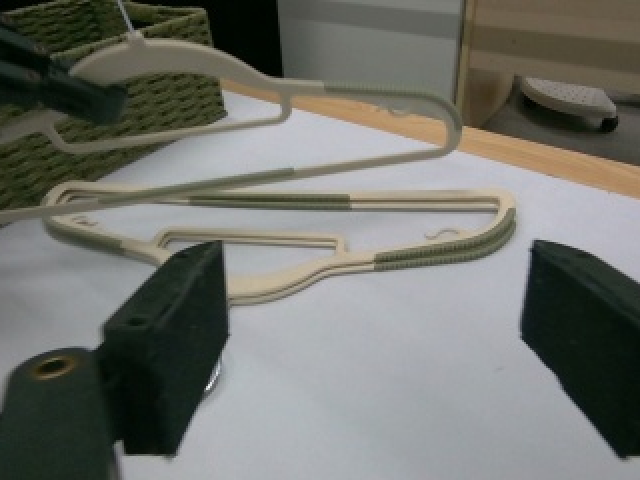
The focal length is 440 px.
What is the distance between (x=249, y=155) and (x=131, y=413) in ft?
1.365

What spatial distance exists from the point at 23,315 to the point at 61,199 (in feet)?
0.456

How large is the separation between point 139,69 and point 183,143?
9.84 inches

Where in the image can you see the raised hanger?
(315,89)

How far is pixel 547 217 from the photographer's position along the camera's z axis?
1.119ft

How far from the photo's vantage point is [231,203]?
0.393 m

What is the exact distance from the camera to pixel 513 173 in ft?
1.290

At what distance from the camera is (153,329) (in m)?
0.066

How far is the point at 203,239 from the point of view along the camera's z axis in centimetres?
36.2

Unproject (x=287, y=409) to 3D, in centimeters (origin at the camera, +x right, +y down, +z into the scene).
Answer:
(-1.8, 9.3, 23.9)

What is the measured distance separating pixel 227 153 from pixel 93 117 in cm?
21.3

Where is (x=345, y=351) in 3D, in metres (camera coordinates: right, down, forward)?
(0.015, 0.068, 0.264)

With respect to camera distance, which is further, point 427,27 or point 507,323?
point 427,27

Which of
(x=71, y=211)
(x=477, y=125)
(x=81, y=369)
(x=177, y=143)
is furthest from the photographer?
(x=477, y=125)

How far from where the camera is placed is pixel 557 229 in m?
0.329

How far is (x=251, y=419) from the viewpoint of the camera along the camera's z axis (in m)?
0.237

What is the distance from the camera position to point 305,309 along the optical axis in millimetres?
294

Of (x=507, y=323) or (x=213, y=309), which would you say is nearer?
(x=213, y=309)
